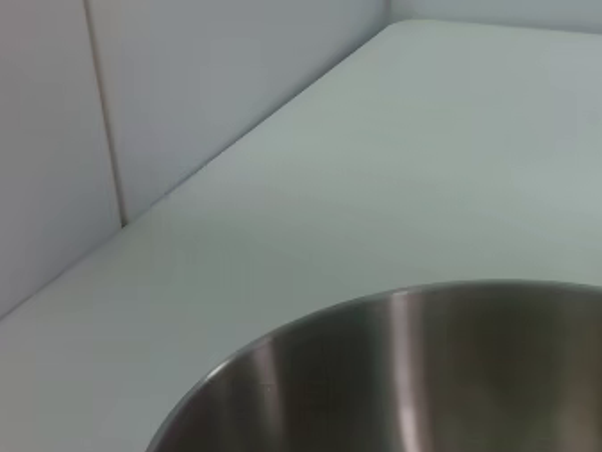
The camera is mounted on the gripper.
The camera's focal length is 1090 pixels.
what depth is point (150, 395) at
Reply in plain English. 49.0 centimetres or so.
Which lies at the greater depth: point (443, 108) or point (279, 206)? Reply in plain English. Point (443, 108) is further.
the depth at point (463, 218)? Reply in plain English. Somewhere near 61.3 centimetres.
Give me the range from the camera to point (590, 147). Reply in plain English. About 67.9 centimetres from the camera.
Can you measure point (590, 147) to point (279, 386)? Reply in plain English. Roughly 37.8 centimetres in a straight line.
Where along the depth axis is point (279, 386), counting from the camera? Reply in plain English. I'd say 36.8 centimetres.
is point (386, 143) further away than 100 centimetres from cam No.
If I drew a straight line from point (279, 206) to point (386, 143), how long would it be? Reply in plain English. 10.2 centimetres or so.
